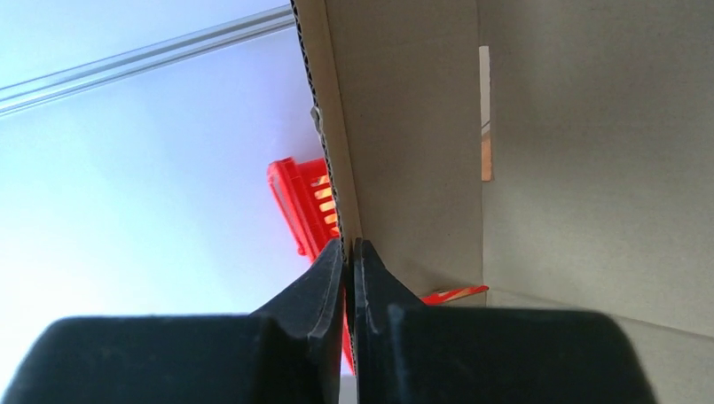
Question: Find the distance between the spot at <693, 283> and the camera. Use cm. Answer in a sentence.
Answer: The spot at <693, 283> sits about 16.0 cm away.

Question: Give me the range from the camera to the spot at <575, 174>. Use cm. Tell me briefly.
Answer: Roughly 16.3 cm.

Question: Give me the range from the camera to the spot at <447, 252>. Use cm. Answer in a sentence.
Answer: It's about 19.1 cm away.

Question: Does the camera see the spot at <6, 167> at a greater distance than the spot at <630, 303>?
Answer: yes

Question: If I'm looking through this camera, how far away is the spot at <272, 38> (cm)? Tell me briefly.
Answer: Depth: 73.9 cm.

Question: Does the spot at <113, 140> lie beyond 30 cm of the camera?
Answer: yes

